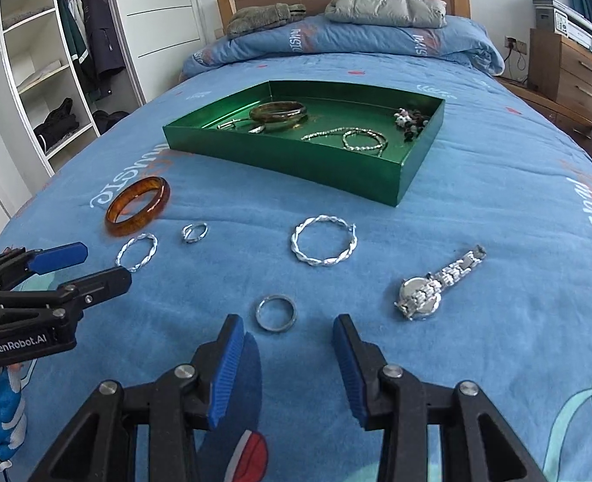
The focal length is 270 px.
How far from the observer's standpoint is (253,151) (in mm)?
227

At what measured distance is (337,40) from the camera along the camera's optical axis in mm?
895

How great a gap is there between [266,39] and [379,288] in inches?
50.86

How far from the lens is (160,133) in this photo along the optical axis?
39.5 cm

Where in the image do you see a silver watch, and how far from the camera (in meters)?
(438, 282), 0.125 meters

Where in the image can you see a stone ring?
(195, 232)

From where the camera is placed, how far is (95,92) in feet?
3.154

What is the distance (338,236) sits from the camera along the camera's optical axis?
6.38 inches

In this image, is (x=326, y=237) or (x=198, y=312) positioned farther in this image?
(x=326, y=237)

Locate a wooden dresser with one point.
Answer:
[570,67]

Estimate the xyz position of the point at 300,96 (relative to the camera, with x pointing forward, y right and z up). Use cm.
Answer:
(39.2, 0.9, 23.8)

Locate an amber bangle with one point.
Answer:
(137,205)

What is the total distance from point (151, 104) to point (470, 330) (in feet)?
3.188

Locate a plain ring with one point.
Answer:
(276, 313)

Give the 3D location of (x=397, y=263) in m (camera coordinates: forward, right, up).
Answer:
(0.143, 0.057, -0.013)

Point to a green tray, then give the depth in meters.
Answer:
(284, 162), 0.213 meters

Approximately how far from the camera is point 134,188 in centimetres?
24.3

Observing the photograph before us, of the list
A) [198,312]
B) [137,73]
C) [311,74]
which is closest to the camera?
[198,312]

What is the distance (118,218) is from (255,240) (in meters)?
0.163

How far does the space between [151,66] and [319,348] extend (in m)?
1.723

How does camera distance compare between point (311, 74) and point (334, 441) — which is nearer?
point (334, 441)

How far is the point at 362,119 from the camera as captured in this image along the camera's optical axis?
0.975 feet

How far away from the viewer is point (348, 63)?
0.666m
